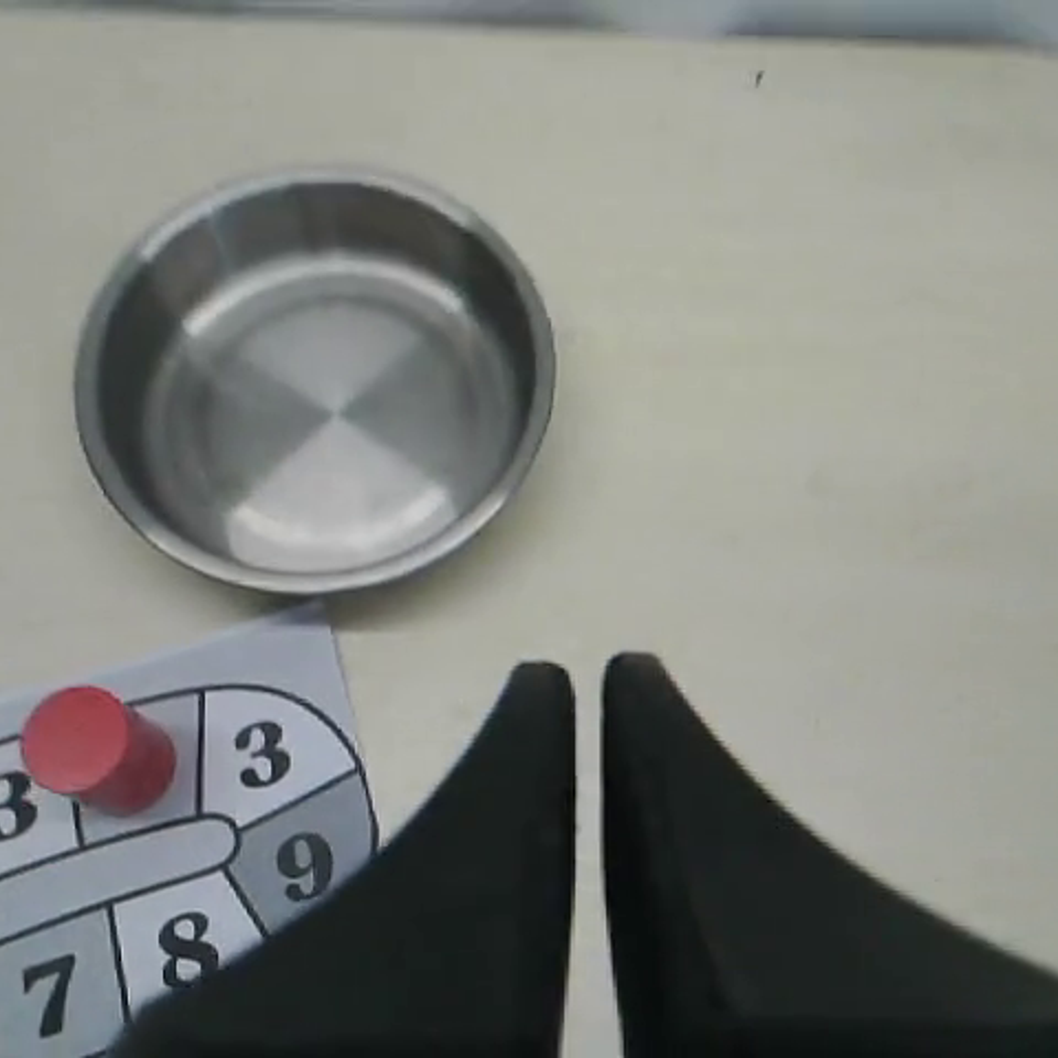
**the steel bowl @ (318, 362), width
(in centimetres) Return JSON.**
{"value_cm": 18.4}

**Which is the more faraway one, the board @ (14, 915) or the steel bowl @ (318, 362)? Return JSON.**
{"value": "steel bowl"}

